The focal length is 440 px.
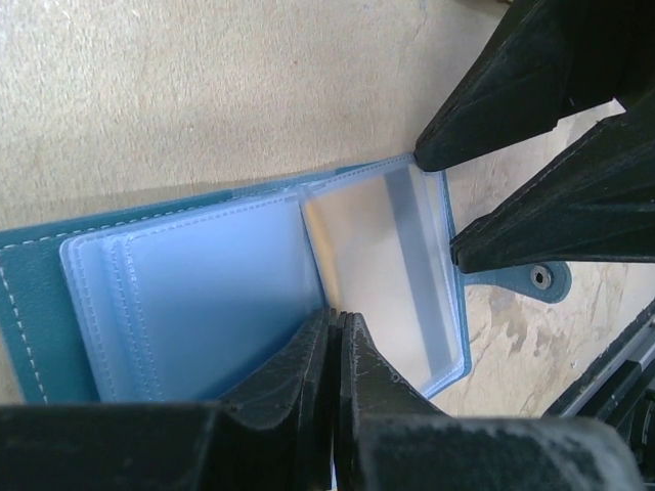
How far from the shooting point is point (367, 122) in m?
0.167

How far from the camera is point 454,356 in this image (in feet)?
0.639

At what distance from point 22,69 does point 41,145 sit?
0.057 ft

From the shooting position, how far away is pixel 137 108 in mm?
120

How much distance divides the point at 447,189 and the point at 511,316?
8.8 centimetres

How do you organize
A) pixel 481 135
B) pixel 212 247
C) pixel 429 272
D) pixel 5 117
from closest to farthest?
pixel 5 117, pixel 212 247, pixel 481 135, pixel 429 272

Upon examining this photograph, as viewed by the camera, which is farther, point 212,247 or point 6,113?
point 212,247

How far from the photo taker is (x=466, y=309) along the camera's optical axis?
8.05 inches

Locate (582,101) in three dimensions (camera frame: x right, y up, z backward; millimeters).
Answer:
(93, 52, -153)

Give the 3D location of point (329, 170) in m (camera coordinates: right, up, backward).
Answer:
(0.001, 0.027, -0.157)

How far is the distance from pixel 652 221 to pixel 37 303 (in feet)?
0.542

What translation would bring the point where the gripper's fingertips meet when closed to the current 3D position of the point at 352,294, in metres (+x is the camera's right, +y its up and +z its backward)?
(0.005, 0.008, -0.009)

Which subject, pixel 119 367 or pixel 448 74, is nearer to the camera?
pixel 119 367

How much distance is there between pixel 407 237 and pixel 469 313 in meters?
0.063

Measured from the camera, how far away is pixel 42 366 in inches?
4.17

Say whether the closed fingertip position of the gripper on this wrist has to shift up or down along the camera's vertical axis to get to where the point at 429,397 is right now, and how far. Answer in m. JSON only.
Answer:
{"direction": "down", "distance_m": 0.041}

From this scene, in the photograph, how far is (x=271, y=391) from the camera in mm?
80

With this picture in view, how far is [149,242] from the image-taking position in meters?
0.117

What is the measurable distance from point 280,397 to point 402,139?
12.9 cm

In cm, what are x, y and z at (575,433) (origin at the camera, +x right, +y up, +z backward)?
(1.8, -1.4, -3.0)

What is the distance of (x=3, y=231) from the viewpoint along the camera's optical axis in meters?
0.103

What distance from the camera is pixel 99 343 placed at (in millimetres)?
111

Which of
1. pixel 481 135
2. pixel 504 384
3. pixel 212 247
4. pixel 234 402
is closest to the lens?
pixel 234 402

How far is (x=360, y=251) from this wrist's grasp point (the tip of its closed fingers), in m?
0.027

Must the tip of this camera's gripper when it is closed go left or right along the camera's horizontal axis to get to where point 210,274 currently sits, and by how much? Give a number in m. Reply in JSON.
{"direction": "left", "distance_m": 0.036}

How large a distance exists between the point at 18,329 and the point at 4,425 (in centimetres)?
8.4
